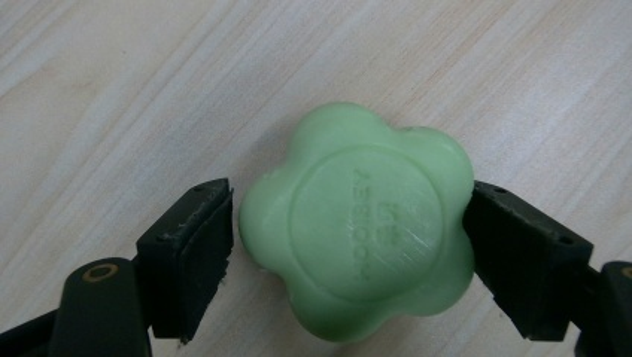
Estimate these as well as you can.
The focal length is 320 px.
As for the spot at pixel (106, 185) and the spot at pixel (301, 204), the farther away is the spot at pixel (106, 185).
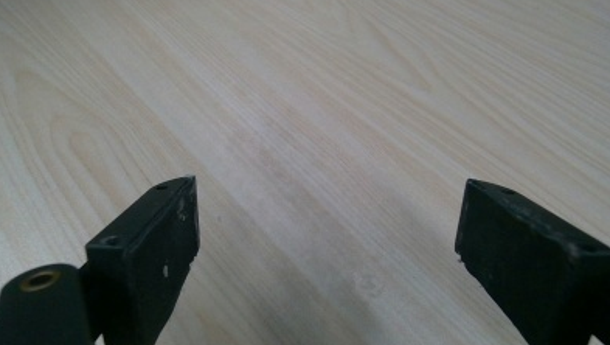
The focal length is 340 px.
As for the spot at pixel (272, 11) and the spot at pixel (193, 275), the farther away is the spot at pixel (272, 11).
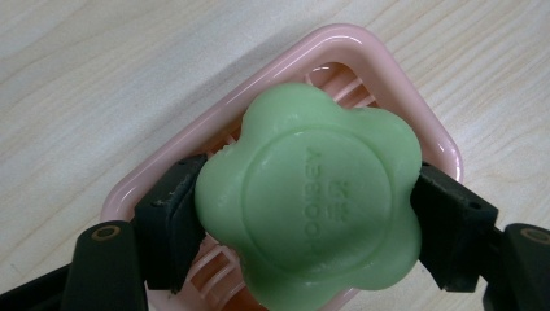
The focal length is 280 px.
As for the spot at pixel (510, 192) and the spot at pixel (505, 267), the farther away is the spot at pixel (510, 192).
